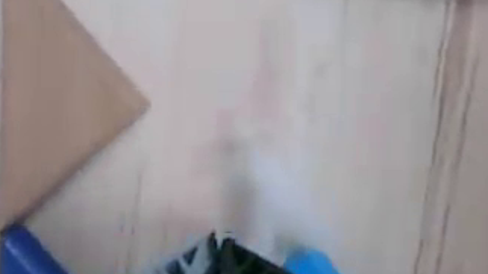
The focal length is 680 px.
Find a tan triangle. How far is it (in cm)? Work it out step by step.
Position in the image: (68, 97)
Edges: (1, 92), (142, 95)
Size in pixels = √((142 − 1)² + (95 − 92)²) = 141 px
True size ≈ 2.8 cm
Distance from the camera = focal length × true size / size in pixels = 680 × 2.8 / 141 = 13.5 cm
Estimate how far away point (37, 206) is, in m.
0.140
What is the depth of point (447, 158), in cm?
13.4
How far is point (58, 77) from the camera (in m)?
0.136
